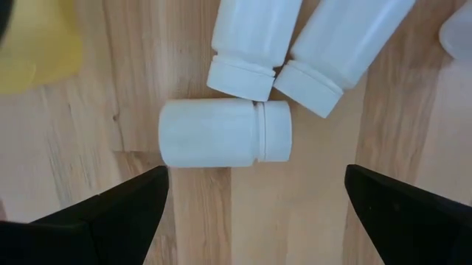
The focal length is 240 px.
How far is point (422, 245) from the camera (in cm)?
6.8
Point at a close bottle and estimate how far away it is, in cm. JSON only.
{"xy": [254, 25], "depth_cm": 11.1}
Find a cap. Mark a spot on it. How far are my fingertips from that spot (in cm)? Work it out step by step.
Where the fingertips would meet: at (260, 176), depth ≈ 11.0 cm
Cap: at (310, 88), depth ≈ 12.2 cm
Ahead = object depth - fingertip depth = 12.2 - 11.0 = 1.2 cm
Right of the fingertips ≈ 2.7 cm
Down from the fingertips ≈ -4.3 cm
Straight-line distance = √(ahead² + right² + down²) = √(1.2² + 2.7² + (-4.3)²) = 5.2 cm
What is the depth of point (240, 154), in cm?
13.1
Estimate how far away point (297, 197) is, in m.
0.178
